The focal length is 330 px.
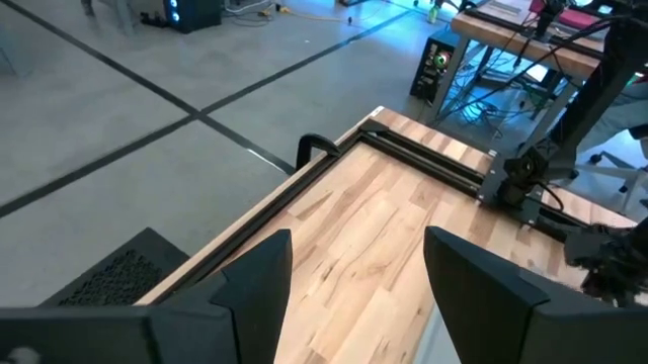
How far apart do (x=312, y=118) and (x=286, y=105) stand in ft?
0.823

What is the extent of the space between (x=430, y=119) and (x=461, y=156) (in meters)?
1.529

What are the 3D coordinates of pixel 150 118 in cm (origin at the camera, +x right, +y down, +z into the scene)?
(-118.9, -44.8, 219.1)

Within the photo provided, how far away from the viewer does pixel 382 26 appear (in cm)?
410.4

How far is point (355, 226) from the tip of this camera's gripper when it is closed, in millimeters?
529

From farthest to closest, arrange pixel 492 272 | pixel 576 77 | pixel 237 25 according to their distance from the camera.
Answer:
pixel 237 25 > pixel 576 77 > pixel 492 272

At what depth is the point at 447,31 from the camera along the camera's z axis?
2.699m

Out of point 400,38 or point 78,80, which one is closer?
point 78,80

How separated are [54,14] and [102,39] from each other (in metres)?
0.745

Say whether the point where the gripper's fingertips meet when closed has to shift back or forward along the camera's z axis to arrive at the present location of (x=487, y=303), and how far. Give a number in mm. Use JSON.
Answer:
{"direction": "back", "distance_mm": 39}

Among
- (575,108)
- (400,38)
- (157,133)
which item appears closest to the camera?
(575,108)

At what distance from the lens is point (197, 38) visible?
3.178 m

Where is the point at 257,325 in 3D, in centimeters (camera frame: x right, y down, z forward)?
(-1.5, 3.0, 7.1)

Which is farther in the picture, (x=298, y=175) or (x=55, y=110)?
(x=55, y=110)

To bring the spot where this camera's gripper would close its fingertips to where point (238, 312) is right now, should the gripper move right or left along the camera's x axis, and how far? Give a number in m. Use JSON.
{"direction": "left", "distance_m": 0.026}

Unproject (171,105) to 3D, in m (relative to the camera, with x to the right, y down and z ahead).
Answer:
(-1.111, -0.570, 2.329)

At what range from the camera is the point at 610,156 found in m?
2.385

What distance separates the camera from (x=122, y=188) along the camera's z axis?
172.9cm

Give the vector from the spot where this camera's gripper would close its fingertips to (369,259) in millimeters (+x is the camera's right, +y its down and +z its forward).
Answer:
(65, 113, 476)

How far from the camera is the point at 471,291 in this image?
77 mm

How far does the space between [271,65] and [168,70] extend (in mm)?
865

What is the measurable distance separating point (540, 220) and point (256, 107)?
6.944ft

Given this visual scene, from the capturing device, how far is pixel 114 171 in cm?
181.3

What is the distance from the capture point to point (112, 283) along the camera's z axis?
0.779 metres

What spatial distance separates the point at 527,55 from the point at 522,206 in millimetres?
1282

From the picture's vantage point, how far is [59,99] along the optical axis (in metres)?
2.211

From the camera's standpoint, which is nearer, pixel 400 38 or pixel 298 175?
pixel 298 175
